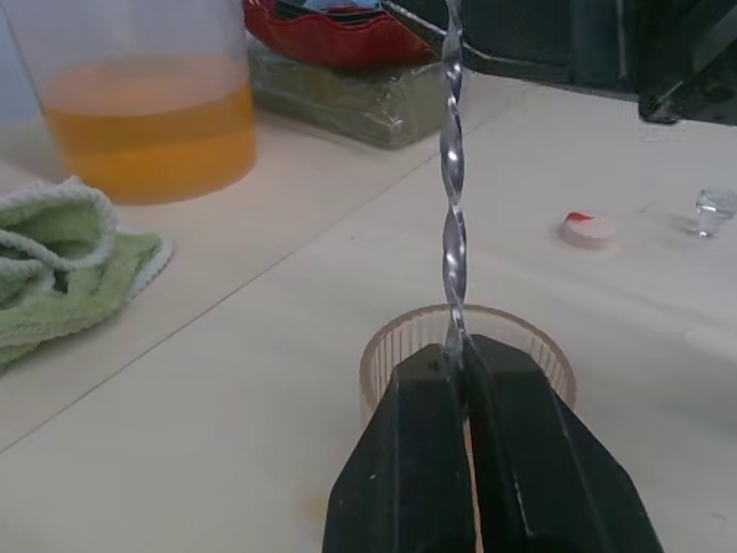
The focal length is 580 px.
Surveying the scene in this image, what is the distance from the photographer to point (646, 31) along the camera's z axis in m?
0.151

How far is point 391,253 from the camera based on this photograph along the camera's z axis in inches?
16.14

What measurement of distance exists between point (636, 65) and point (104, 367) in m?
0.296

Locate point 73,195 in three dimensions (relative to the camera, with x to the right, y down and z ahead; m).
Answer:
(-0.162, -0.044, 0.329)

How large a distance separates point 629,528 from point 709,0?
0.419 ft

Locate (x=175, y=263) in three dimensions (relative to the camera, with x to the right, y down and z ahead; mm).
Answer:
(-132, -9, 404)

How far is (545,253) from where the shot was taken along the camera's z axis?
0.402 m

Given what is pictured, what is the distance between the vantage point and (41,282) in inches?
13.10

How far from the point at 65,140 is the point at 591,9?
0.383 meters

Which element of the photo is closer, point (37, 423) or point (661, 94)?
point (661, 94)

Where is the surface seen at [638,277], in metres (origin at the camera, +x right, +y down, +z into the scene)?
(0.180, 0.001, 0.374)

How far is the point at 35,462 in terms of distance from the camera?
27.4 centimetres

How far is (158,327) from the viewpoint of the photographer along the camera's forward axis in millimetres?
350

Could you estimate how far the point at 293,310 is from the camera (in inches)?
14.20

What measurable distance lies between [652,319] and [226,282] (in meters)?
0.271

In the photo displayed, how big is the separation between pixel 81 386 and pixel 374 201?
25.4cm

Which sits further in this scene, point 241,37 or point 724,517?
point 241,37

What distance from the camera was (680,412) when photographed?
28.0cm

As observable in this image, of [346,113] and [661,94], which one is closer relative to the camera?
[661,94]

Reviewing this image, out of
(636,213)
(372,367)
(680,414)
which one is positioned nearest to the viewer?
(372,367)

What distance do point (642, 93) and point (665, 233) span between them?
304mm

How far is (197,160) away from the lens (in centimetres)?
44.7

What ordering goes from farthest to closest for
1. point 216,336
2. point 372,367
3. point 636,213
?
point 636,213, point 216,336, point 372,367
